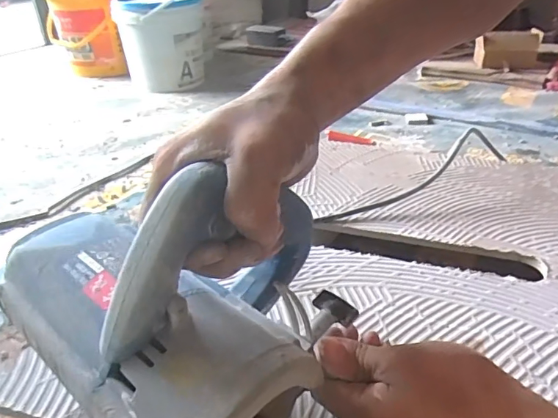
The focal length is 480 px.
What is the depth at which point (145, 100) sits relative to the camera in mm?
1090

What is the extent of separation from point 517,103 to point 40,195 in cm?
96.3

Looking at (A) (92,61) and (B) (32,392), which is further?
(A) (92,61)

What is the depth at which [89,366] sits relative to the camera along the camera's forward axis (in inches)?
9.88

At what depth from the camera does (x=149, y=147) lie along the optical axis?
34.62 inches

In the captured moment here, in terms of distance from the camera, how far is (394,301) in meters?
0.43

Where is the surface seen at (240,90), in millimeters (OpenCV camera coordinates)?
(-91, -282, 1156)

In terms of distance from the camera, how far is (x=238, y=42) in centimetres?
155.9

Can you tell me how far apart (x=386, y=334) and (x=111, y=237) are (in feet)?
0.76

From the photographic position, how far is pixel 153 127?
0.95 meters

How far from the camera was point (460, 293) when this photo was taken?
0.44 meters

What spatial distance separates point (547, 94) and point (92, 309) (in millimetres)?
1127

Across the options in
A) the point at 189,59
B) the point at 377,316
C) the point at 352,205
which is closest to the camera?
the point at 377,316

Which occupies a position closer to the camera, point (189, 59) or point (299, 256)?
point (299, 256)

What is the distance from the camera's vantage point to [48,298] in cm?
28.1

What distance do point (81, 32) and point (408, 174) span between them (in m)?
0.95

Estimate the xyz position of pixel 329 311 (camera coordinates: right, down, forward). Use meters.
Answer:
(0.033, 0.067, 0.314)

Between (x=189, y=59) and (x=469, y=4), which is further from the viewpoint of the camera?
(x=189, y=59)

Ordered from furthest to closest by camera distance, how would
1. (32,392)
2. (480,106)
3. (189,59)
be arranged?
1. (189,59)
2. (480,106)
3. (32,392)

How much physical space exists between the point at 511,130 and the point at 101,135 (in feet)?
2.56

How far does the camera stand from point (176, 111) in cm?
104.8

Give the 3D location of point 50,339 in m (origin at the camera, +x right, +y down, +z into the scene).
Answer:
(-0.127, 0.073, 0.268)

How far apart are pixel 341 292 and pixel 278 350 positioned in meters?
0.20
